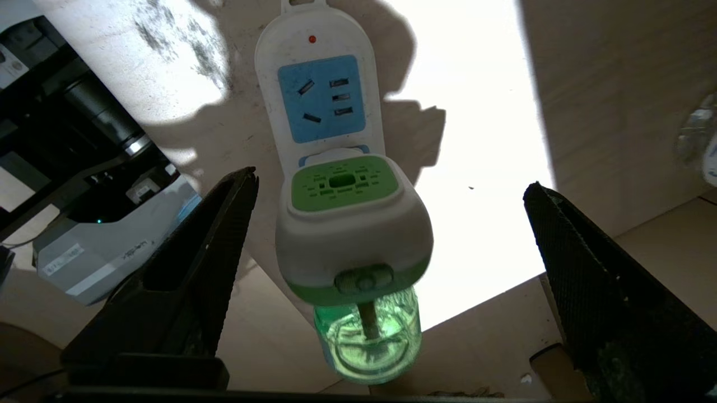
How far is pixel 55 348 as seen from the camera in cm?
103.9

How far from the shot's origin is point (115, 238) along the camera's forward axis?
0.713 metres

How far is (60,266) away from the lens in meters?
0.714

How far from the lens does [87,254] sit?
0.716 meters

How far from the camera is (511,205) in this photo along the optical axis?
0.833ft

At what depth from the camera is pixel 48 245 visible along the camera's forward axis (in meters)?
0.690

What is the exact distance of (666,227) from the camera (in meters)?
0.297

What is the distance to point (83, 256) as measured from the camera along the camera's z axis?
71.5 cm

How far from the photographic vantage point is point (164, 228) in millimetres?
728
